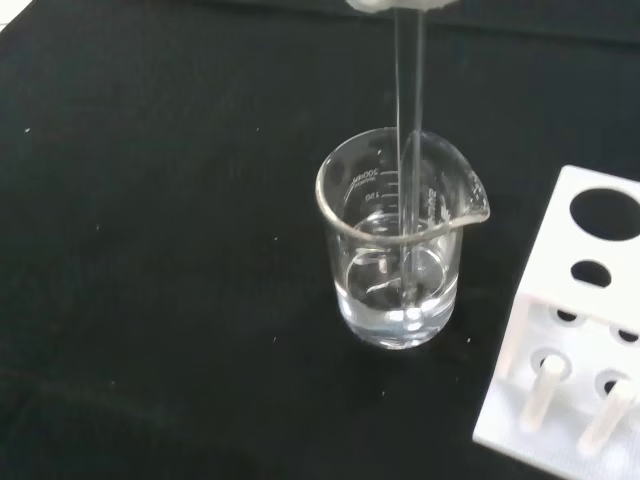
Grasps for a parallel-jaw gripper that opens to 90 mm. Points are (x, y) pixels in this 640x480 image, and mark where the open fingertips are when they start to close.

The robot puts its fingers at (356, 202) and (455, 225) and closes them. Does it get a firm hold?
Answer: No

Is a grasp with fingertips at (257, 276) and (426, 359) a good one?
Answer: No

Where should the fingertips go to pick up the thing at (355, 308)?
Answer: [[306, 226], [499, 221]]

